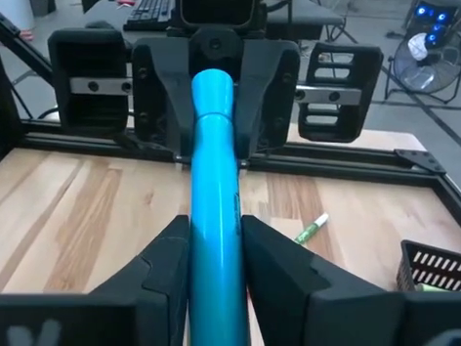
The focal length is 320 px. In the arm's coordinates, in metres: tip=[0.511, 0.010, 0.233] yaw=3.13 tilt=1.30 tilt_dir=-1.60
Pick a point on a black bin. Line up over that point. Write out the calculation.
Black bin: pixel (436, 267)
Going straight down, the gripper lands at: (215, 225)
Error right in the picture ≈ 0.287 m
Error up in the picture ≈ 0.144 m (measured in the arm's xy plane; from this camera angle, the point appears below the landing spot)
Picture right, in the arm's axes = (cos(yaw), sin(yaw)) = (cos(3.13), sin(3.13)) = (-1.000, 0.012)
Picture up, in the arm's axes = (-sin(yaw), cos(yaw)) = (-0.012, -1.000)
Move = error right × picture right + error up × picture up = 0.287 × (-1.000, 0.012) + 0.144 × (-0.012, -1.000) = (-0.289, -0.141) m
Goal = tip + move = (0.511, 0.010) + (-0.289, -0.141) = (0.222, -0.131) m
Length of the move = √((-0.289)² + (-0.141)²) = 0.322 m
Lined up already (within 0.02 m)? 0.322 ≥ 0.02, so no
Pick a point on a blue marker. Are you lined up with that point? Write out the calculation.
Blue marker: pixel (219, 320)
Going straight down, the gripper lands at: (215, 225)
Error right in the picture ≈ -0.002 m
Error up in the picture ≈ -0.033 m
Picture right, in the arm's axes = (cos(yaw), sin(yaw)) = (cos(3.13), sin(3.13)) = (-1.000, 0.012)
Picture up, in the arm's axes = (-sin(yaw), cos(yaw)) = (-0.012, -1.000)
Move = error right × picture right + error up × picture up = -0.002 × (-1.000, 0.012) + (-0.033) × (-0.012, -1.000) = (0.002, 0.033) m
Goal = tip + move = (0.511, 0.010) + (0.002, 0.033) = (0.513, 0.043) m
Length of the move = √(0.002² + 0.033²) = 0.033 m
Lined up (within 0.02 m)? 0.033 ≥ 0.02, so no
